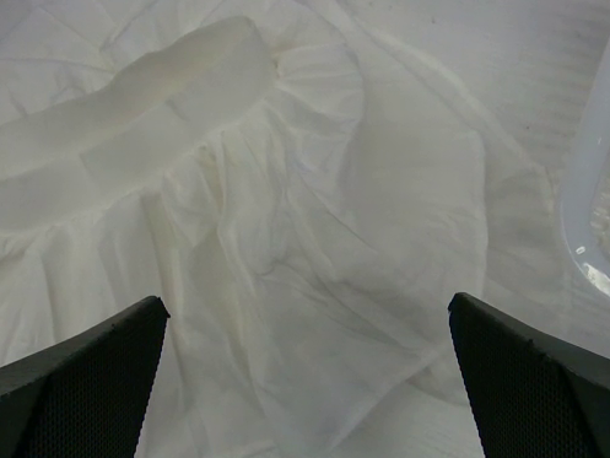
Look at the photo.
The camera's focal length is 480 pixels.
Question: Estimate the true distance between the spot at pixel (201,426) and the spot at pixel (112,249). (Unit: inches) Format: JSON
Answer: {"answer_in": 5}

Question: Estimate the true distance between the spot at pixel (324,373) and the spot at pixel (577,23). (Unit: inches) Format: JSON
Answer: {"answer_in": 10}

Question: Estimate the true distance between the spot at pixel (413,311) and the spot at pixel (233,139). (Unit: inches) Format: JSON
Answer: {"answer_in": 5}

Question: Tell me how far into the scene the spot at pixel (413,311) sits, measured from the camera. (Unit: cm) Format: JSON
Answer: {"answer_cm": 23}

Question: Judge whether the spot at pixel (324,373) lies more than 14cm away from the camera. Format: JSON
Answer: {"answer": true}

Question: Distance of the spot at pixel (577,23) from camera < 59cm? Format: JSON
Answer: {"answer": true}

